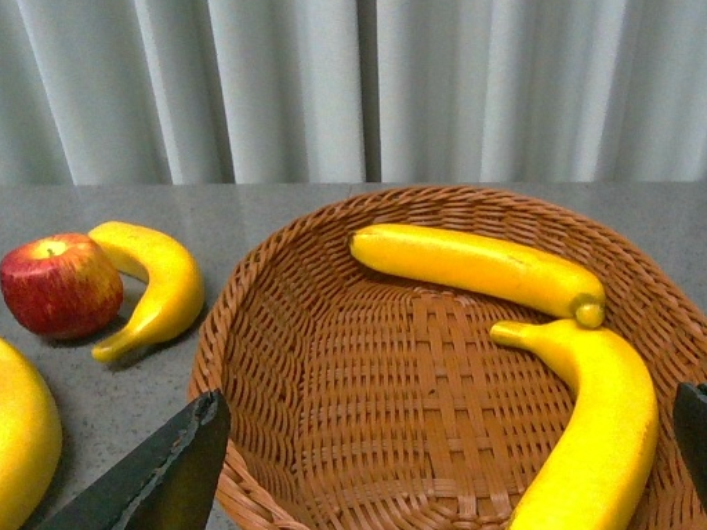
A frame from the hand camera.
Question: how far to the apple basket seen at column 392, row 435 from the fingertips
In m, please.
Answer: roughly 0.195 meters

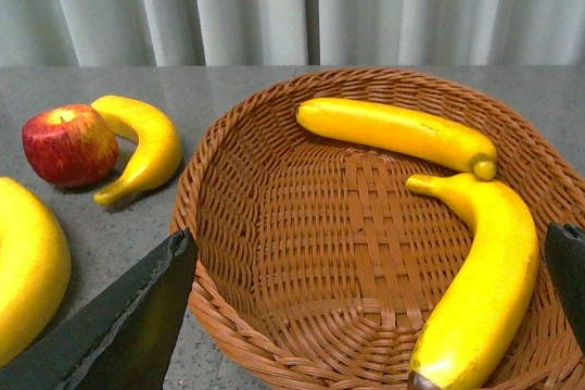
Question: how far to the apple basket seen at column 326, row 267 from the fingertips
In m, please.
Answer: roughly 0.194 meters

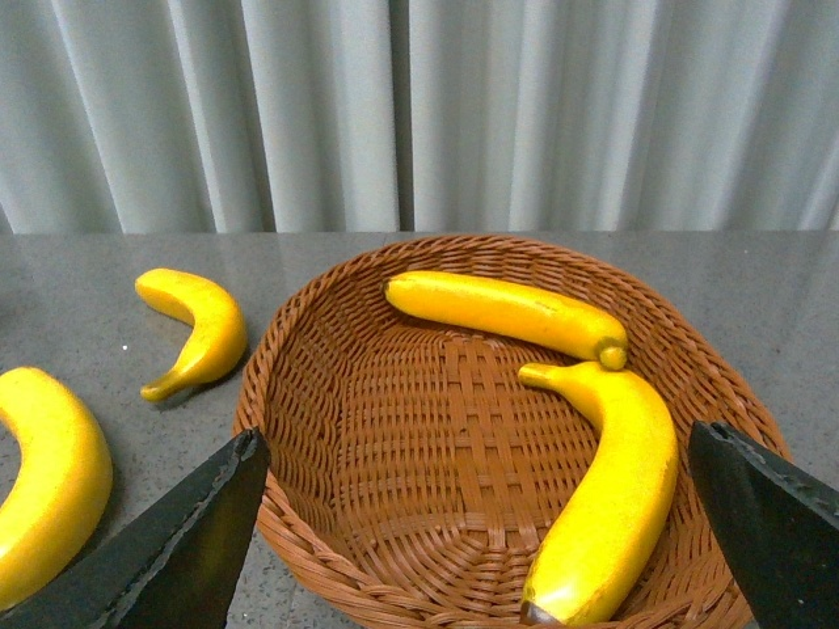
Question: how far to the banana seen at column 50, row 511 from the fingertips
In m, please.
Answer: roughly 0.232 meters

